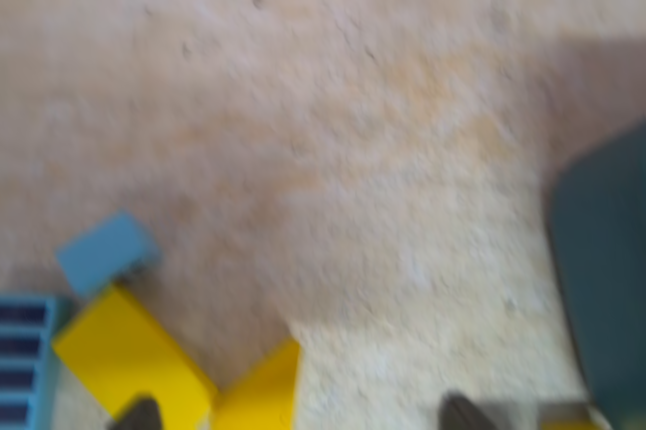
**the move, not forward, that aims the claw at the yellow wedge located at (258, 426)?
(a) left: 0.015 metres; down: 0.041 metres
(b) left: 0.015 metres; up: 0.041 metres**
(a) left: 0.015 metres; down: 0.041 metres

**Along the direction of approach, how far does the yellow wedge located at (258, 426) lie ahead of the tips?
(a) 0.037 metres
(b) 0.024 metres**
(b) 0.024 metres

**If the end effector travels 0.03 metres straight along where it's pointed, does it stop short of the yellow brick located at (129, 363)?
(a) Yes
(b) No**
(a) Yes

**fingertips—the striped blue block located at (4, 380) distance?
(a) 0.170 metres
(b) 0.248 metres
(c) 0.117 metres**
(c) 0.117 metres

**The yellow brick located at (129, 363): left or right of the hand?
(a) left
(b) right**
(a) left

